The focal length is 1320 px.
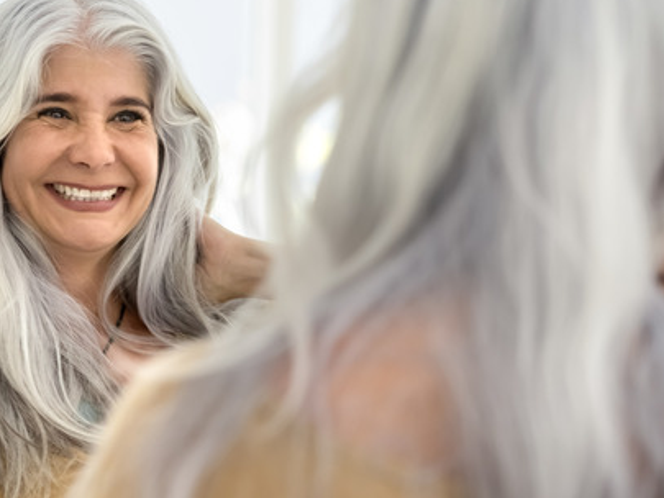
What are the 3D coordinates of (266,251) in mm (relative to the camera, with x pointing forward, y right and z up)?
(902, -45, -2)

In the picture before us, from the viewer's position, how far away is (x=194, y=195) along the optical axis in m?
0.92

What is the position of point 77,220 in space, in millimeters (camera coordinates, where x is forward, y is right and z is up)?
(925, -176, 20)

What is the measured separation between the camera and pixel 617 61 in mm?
580

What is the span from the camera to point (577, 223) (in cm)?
57

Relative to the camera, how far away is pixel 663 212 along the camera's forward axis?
612 millimetres

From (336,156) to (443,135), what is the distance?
0.18ft

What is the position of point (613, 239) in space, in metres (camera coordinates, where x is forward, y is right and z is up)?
(0.56, 0.12, 0.00)

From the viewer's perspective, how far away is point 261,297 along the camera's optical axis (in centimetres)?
97

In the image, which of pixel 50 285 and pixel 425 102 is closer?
pixel 425 102

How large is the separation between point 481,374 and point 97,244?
1.41ft

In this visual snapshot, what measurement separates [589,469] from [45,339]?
18.3 inches

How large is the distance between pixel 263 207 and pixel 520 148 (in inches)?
12.6

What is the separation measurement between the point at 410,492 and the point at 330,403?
0.05 metres

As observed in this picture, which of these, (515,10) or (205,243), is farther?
(205,243)

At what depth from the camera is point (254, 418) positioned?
621 mm

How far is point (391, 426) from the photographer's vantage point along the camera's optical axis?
1.96 ft

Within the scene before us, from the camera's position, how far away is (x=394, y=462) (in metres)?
0.60

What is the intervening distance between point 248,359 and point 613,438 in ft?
0.57

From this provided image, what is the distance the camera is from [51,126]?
906mm

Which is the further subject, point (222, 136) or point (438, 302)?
point (222, 136)
